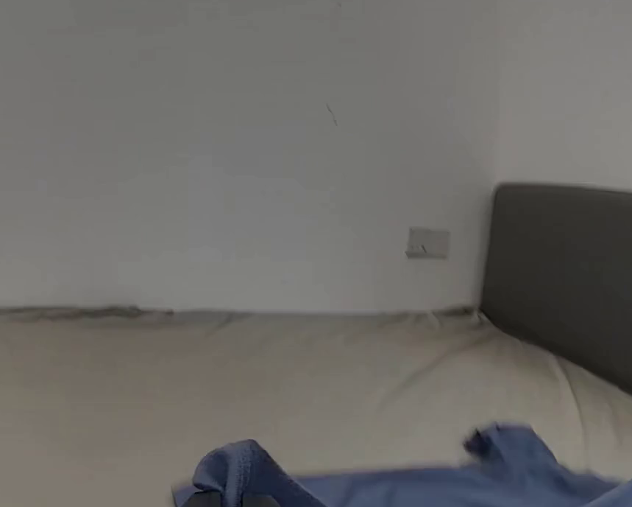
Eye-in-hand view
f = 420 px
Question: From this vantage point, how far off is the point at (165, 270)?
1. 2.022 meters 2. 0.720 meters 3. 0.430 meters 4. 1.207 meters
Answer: 4

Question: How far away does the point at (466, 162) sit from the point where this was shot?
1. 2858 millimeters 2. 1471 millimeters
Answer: 2

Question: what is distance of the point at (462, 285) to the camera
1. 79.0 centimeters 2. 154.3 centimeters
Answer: 2

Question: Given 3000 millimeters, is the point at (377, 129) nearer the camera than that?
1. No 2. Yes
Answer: 2

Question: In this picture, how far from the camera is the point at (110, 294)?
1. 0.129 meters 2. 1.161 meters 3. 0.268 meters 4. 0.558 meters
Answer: 2

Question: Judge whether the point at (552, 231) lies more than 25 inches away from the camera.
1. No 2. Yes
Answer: 2

